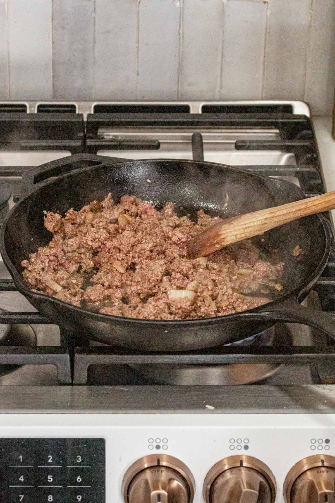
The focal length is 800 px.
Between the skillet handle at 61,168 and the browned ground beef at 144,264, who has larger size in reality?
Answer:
The browned ground beef
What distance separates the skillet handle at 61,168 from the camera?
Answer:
79.4 cm
